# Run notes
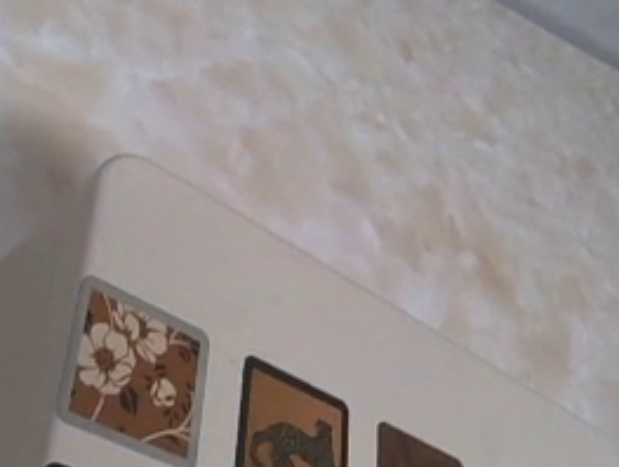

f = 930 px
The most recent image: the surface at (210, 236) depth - 252 mm.
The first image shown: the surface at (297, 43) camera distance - 490 mm.
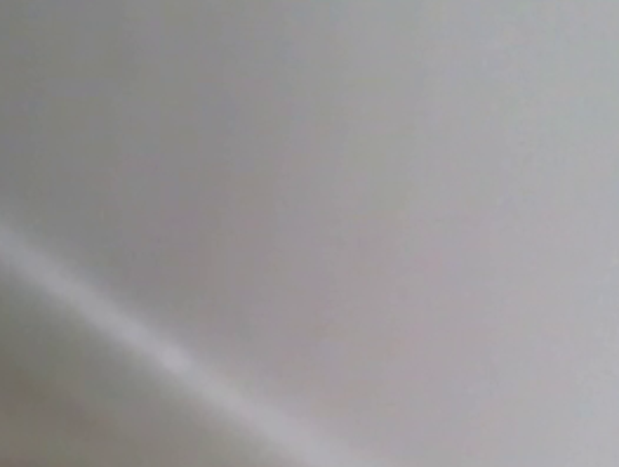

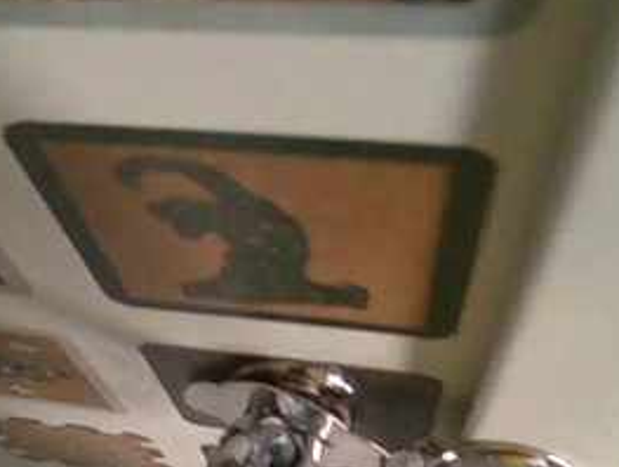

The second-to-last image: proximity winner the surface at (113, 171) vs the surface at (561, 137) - The surface at (113, 171).
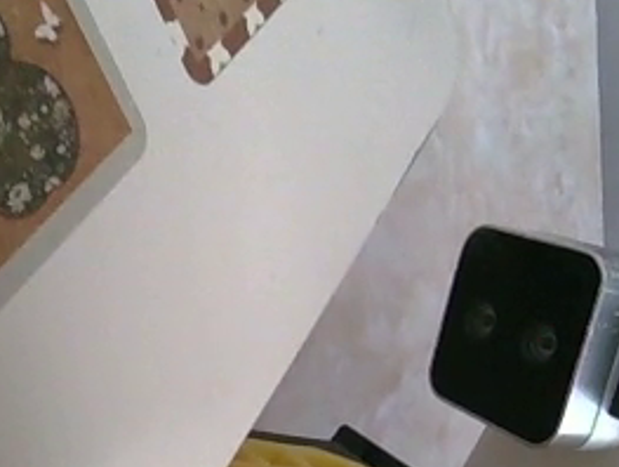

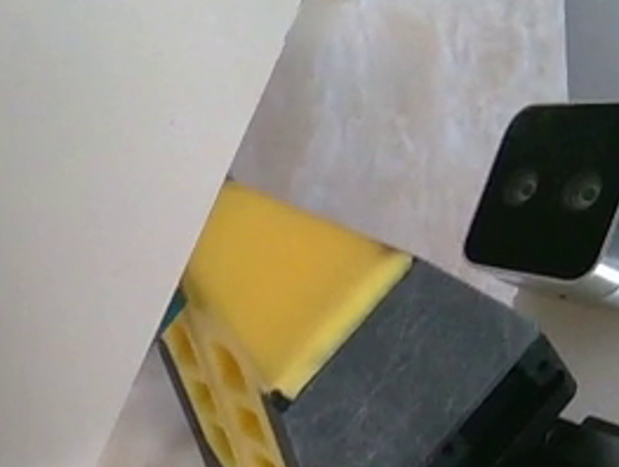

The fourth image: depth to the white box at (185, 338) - 128 mm.
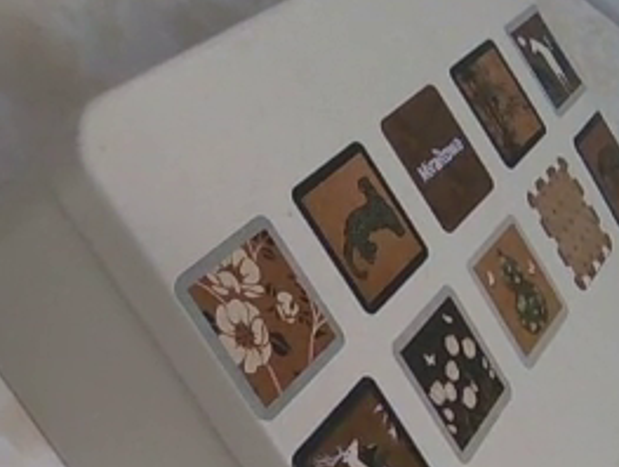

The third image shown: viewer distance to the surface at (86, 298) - 79 mm.
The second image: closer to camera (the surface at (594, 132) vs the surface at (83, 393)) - The surface at (83, 393).
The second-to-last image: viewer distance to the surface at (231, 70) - 147 mm.
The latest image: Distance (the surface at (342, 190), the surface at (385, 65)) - 55 mm.
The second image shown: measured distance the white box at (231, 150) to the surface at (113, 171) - 7 mm.
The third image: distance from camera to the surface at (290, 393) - 84 mm.
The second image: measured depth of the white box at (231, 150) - 45 mm.
